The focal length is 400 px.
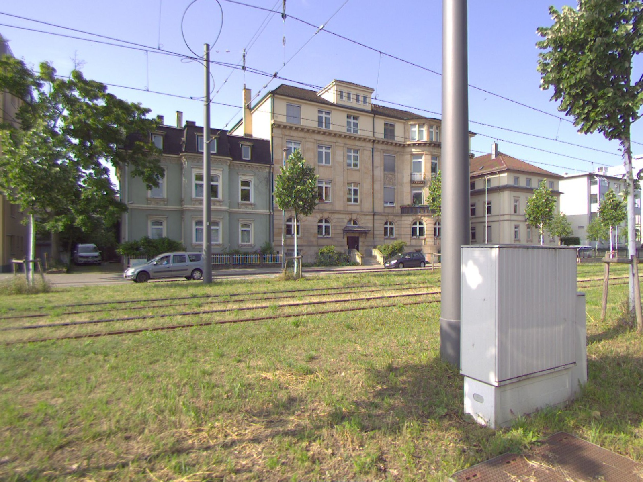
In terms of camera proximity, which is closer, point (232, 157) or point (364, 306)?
point (364, 306)

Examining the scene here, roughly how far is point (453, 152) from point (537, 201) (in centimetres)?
2707

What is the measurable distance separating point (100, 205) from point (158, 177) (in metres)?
7.73

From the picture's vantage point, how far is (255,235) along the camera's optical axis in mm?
38359

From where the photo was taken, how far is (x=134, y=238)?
3013 cm

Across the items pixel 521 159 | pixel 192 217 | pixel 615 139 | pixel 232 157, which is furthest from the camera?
pixel 521 159

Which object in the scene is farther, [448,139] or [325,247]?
[325,247]

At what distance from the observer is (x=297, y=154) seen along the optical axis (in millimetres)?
18699

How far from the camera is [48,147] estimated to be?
1408 cm

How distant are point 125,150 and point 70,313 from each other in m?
24.2

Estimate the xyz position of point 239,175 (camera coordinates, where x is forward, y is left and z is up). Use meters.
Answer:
(37.68, 7.71, 5.89)

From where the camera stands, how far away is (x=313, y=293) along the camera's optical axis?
38.2ft

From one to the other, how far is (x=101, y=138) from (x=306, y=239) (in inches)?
782

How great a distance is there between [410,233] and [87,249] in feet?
107

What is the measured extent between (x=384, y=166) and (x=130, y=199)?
26.9 m

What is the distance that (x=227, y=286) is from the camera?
13.5 metres

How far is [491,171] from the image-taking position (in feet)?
189

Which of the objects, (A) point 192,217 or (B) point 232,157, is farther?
(B) point 232,157

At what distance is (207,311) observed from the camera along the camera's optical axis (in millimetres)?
8755

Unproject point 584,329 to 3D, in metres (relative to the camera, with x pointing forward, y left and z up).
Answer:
(5.94, -4.07, -1.32)

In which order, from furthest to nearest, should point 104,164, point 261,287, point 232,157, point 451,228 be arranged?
point 232,157 > point 104,164 > point 261,287 > point 451,228

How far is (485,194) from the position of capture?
58.6 m

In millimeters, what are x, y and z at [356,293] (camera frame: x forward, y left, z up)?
(11841, -1063, -1502)
